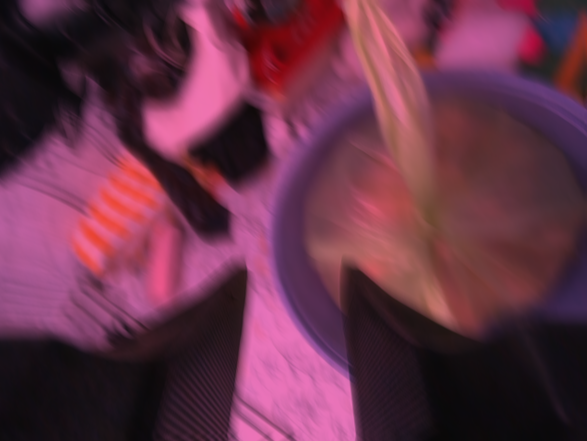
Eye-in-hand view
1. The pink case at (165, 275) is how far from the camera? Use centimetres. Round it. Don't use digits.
Sixty-six centimetres
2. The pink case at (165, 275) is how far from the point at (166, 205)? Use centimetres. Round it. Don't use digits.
Fourteen centimetres
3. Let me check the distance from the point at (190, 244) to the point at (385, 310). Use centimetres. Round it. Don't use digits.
Sixty-five centimetres
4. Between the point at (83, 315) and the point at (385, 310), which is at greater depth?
The point at (83, 315)
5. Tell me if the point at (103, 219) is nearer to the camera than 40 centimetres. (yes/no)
No
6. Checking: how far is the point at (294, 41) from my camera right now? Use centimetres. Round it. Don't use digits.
Sixty-two centimetres
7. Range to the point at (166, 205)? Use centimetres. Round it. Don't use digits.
Seventy-one centimetres
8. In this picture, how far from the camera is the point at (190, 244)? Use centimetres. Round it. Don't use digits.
Seventy centimetres
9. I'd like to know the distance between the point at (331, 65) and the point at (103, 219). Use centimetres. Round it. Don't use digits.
Fifty-four centimetres
